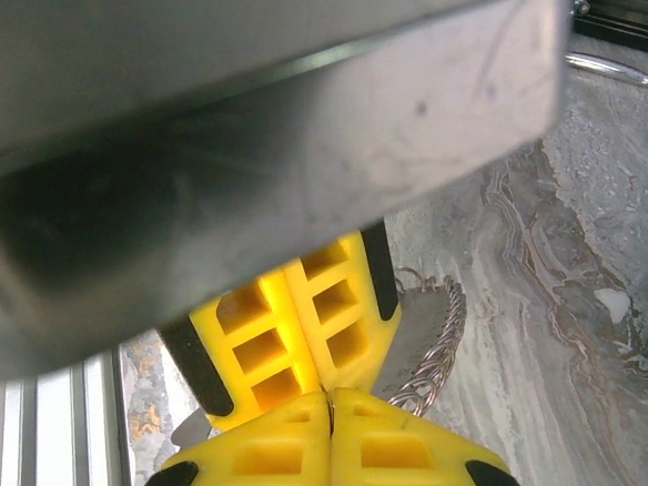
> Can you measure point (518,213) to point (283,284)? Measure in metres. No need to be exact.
0.25 metres.
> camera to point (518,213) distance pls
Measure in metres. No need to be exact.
0.29 metres.
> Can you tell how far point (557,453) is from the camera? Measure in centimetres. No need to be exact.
22 centimetres.
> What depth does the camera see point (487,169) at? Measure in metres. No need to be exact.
0.31 metres.
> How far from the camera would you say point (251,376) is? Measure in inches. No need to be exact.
4 inches.
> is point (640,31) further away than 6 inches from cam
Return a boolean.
True
